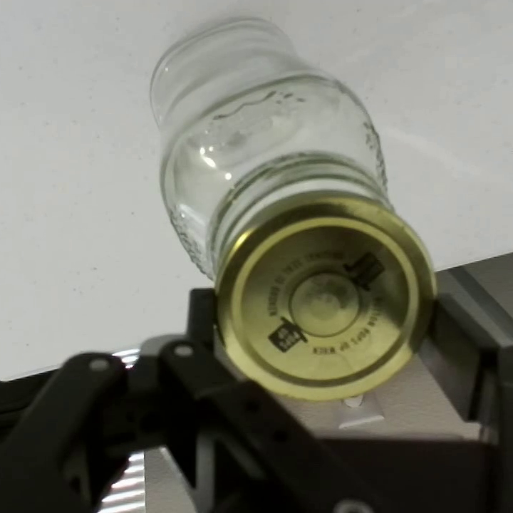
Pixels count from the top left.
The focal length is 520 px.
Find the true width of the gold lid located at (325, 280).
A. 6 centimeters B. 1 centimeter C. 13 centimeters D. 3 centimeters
A. 6 centimeters
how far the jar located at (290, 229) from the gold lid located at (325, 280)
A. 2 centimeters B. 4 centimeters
A. 2 centimeters
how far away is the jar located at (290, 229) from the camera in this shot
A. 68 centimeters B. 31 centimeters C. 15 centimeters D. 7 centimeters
C. 15 centimeters
